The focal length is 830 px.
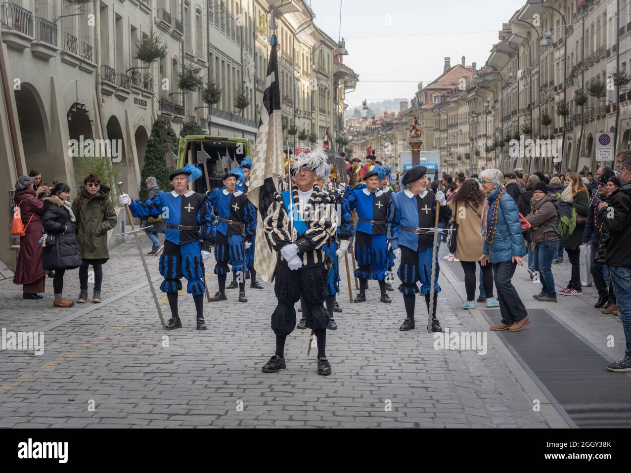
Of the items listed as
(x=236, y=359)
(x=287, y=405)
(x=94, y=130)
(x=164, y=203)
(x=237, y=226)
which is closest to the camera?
(x=287, y=405)

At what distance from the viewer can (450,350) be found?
868cm

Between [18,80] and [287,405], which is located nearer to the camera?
[287,405]

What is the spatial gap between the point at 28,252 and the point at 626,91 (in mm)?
29727

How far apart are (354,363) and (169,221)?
3.14 metres

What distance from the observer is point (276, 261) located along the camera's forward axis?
783 centimetres

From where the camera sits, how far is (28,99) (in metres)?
21.1

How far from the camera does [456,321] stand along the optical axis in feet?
35.2

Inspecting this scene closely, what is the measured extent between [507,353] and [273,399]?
2844 mm

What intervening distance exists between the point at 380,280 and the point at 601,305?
3083 mm

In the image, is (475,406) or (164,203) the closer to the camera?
(475,406)

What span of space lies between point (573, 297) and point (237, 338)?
5.58 m

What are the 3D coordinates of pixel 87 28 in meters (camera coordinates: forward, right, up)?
(25.69, -7.03, 6.41)

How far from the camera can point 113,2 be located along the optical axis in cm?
2795

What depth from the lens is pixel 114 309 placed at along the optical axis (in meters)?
11.5

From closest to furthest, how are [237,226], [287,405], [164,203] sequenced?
[287,405] < [164,203] < [237,226]

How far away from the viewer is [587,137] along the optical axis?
144 ft

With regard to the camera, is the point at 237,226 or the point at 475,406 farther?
the point at 237,226

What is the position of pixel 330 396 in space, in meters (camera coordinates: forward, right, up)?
(6.66, 0.12, -1.28)

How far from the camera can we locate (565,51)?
1943 inches

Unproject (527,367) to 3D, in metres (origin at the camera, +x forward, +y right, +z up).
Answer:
(7.67, 1.95, -1.21)

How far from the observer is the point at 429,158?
62260mm
